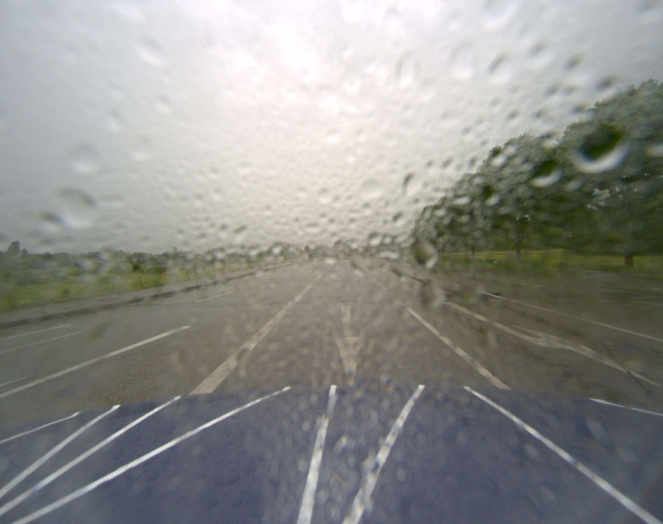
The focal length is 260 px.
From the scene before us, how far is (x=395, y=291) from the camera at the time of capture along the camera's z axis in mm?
10836

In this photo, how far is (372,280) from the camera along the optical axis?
15239mm

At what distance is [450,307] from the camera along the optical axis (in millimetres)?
7587

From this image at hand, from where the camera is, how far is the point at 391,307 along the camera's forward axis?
25.6 ft

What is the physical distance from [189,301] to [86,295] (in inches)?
190

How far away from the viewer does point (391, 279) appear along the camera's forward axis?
604 inches

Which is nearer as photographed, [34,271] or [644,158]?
[644,158]

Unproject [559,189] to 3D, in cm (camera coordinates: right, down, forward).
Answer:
(1443, -455, 1617)

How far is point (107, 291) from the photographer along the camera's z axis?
39.5ft

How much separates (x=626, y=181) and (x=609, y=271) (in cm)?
561

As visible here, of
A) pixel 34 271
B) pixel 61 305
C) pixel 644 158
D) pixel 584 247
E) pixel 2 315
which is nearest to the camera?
pixel 2 315

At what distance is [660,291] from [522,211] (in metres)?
13.5

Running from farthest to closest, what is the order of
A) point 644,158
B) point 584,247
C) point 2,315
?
point 584,247, point 644,158, point 2,315

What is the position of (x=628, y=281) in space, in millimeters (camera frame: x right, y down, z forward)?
(13916, 922, 12062)

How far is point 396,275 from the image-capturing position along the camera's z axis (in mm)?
17684

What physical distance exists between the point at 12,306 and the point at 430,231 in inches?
1883

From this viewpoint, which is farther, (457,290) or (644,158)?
(644,158)

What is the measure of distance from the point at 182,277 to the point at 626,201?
29.3m

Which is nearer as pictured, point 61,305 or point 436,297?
point 436,297

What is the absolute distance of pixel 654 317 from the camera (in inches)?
234

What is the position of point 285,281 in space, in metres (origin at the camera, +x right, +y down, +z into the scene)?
(-2.92, 1.25, 16.62)

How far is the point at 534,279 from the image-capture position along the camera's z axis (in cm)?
1630

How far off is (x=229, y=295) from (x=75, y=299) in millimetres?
5925
